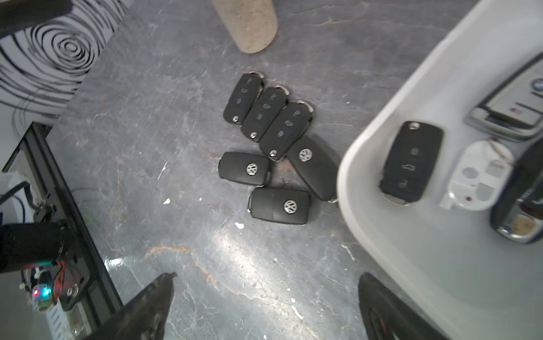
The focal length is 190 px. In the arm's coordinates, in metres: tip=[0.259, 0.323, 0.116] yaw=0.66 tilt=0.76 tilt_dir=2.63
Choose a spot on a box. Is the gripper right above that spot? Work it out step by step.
Box: pixel (426, 264)
Spot straight below the gripper: (303, 246)
Offset right in the picture ≈ 0.101 m
Offset up in the picture ≈ -0.007 m
Picture right, in the arm's axes = (cos(yaw), sin(yaw)) = (cos(0.66), sin(0.66)) = (0.790, 0.613)
Picture up, in the arm's axes = (-sin(yaw), cos(yaw)) = (-0.613, 0.790)
Move = offset right × picture right + offset up × picture up = 0.101 × (0.790, 0.613) + (-0.007) × (-0.613, 0.790) = (0.084, 0.056) m
Target = tip + move = (0.259, 0.323) + (0.084, 0.056) = (0.343, 0.379) m
Distance to move = √(0.084² + 0.056²) = 0.101 m
Lined up (within 0.02 m)? 0.101 ≥ 0.02, so no
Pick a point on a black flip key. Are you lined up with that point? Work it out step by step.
Black flip key: pixel (411, 162)
Spot straight below the gripper: (303, 246)
Offset right in the picture ≈ 0.096 m
Offset up in the picture ≈ 0.070 m
Picture right, in the arm's axes = (cos(yaw), sin(yaw)) = (cos(0.66), sin(0.66)) = (0.790, 0.613)
Picture up, in the arm's axes = (-sin(yaw), cos(yaw)) = (-0.613, 0.790)
Move = offset right × picture right + offset up × picture up = 0.096 × (0.790, 0.613) + 0.070 × (-0.613, 0.790) = (0.033, 0.114) m
Target = tip + move = (0.259, 0.323) + (0.033, 0.114) = (0.292, 0.437) m
Distance to move = √(0.033² + 0.114²) = 0.119 m
Lined up (within 0.02 m)? 0.119 ≥ 0.02, so no
